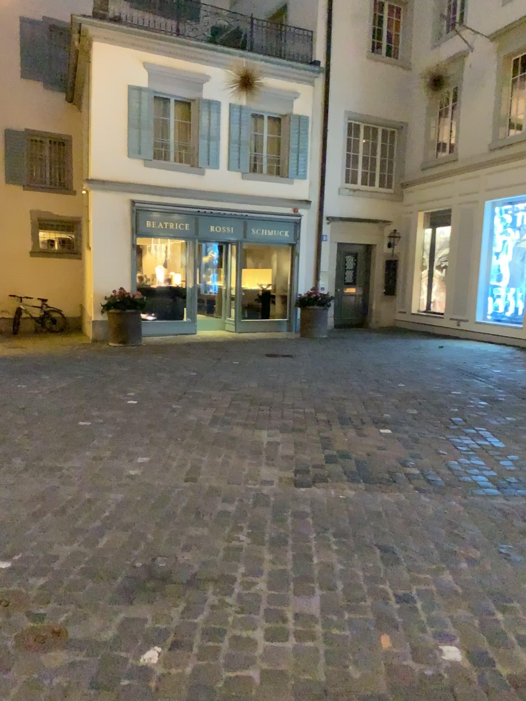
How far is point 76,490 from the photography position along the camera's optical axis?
11.3 ft

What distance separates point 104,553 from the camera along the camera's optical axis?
2662 millimetres

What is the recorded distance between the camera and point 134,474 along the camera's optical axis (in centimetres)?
376

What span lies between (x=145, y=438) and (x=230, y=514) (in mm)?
1598

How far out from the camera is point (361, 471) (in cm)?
390

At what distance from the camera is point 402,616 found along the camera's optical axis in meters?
2.20

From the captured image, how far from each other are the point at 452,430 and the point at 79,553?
332 centimetres

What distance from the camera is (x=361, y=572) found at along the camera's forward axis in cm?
254

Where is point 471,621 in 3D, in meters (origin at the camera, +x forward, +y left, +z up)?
(2.18, -0.78, -1.04)

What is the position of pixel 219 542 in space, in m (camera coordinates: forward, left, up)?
(2.81, 0.21, -0.96)

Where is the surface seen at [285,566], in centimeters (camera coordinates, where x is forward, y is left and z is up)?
(257, -10, -99)

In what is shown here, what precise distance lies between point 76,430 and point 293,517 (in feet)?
7.61

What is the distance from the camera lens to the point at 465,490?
3590 mm

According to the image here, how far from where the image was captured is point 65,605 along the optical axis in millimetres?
2225

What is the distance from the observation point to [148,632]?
2068mm

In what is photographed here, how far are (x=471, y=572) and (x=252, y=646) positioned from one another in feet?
3.64
